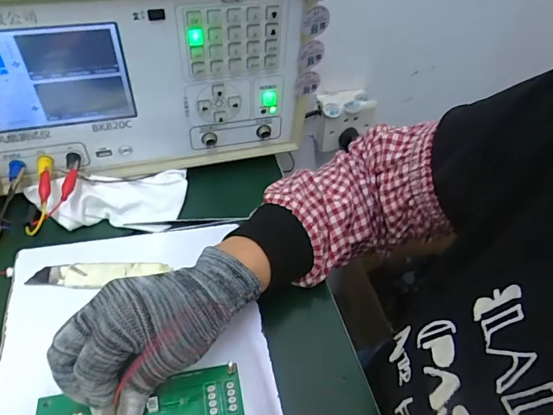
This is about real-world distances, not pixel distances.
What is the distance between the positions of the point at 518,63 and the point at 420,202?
0.533 m

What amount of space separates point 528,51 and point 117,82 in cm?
67.2

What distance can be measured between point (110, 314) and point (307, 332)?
0.203 metres

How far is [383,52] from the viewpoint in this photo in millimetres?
640

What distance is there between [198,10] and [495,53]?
1.833 ft

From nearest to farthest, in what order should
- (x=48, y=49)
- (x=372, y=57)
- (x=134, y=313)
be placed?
1. (x=134, y=313)
2. (x=48, y=49)
3. (x=372, y=57)

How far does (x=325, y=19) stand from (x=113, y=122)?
0.216m

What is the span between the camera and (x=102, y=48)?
35.0 centimetres

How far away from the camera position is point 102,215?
412 millimetres

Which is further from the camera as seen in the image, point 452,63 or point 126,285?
point 452,63

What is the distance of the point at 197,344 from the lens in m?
0.273

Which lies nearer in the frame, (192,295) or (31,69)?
(192,295)

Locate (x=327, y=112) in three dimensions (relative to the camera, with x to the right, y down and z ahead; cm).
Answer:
(7.7, -14.3, 63.7)

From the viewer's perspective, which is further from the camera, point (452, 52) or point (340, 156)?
point (452, 52)

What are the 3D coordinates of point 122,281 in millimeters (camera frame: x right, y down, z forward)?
(-98, 47, 269)

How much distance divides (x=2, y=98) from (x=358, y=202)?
1.044ft

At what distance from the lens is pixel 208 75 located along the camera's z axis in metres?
0.391

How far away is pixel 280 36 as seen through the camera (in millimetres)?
381

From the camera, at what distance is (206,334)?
0.911 ft

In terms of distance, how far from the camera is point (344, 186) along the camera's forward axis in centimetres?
37.6

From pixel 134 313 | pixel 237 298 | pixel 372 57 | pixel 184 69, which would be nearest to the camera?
pixel 134 313

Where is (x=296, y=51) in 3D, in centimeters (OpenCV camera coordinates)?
(1.8, -14.6, 39.5)

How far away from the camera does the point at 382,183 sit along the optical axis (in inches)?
14.78
